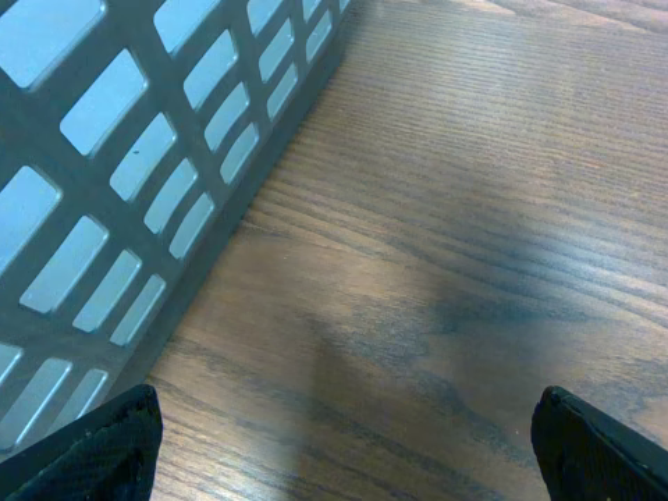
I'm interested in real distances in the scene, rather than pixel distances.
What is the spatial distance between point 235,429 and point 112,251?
0.088 metres

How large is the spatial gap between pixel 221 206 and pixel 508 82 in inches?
6.58

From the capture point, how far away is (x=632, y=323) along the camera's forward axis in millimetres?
184

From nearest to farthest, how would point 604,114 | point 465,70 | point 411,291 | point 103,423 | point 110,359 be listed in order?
point 103,423 < point 110,359 < point 411,291 < point 604,114 < point 465,70

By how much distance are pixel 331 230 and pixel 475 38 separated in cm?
14.8

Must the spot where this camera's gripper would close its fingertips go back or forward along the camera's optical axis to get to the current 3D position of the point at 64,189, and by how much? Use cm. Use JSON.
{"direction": "forward", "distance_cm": 2.2}

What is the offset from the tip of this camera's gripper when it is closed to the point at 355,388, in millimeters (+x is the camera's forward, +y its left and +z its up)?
(90, -8, -23)

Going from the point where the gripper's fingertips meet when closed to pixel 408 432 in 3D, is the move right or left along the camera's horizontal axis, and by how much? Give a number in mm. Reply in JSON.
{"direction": "right", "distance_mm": 28}

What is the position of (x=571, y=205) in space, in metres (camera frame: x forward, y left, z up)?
(0.209, -0.111, 0.021)

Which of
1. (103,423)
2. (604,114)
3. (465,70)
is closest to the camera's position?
(103,423)

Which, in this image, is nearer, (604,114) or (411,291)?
(411,291)

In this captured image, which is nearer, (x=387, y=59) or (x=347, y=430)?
(x=347, y=430)

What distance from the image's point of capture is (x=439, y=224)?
0.212m

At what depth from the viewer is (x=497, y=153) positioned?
225 millimetres

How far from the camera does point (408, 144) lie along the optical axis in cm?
23.3

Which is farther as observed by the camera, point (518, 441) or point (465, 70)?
point (465, 70)

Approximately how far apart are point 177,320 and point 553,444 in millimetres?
163

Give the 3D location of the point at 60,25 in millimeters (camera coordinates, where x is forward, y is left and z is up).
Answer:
(307, 185, 152)

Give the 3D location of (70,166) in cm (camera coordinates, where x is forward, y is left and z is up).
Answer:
(11.6, 6.7, 2.2)

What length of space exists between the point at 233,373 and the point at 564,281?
148mm

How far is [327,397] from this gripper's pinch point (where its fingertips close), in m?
0.093

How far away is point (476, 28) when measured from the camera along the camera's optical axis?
0.866 ft

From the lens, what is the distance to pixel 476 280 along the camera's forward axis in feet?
0.653

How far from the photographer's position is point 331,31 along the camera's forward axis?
0.789ft

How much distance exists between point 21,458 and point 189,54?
11.9 centimetres

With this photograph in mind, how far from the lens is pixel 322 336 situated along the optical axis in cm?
19.6

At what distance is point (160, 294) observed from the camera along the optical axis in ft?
0.603
